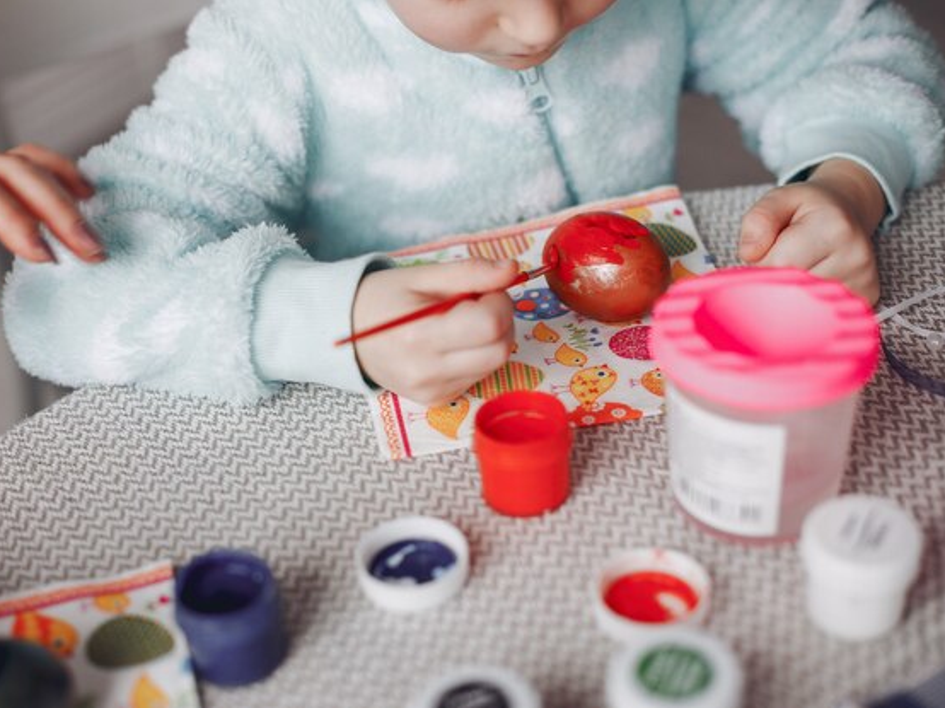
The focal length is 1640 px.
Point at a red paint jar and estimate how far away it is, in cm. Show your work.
Location: (524, 452)
Endpoints: (519, 393), (527, 516)
Apparent size = sqrt((527 - 519)**2 + (516 - 393)**2) = 123 px
Real size ~ 4.3 cm
Distance = focal length * real size / apparent size = 1640 * 4.3 / 123 = 57.3 cm
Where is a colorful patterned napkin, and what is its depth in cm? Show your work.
Location: (550, 336)
Endpoints: (382, 449), (696, 234)
Apparent size = sqrt((696 - 382)**2 + (449 - 234)**2) = 381 px
Real size ~ 15.3 cm
Distance = focal length * real size / apparent size = 1640 * 15.3 / 381 = 65.9 cm
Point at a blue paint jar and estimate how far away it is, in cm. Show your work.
Location: (231, 616)
Endpoints: (214, 551), (248, 683)
Apparent size = sqrt((248 - 214)**2 + (683 - 551)**2) = 136 px
Real size ~ 4.4 cm
Distance = focal length * real size / apparent size = 1640 * 4.4 / 136 = 53.1 cm
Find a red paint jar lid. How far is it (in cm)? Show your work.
Location: (650, 592)
Endpoints: (594, 604), (710, 580)
Apparent size = sqrt((710 - 594)**2 + (604 - 580)**2) = 118 px
Real size ~ 4.0 cm
Distance = focal length * real size / apparent size = 1640 * 4.0 / 118 = 55.6 cm
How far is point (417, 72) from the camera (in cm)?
76.7
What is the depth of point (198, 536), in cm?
59.6
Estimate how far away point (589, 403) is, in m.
0.631
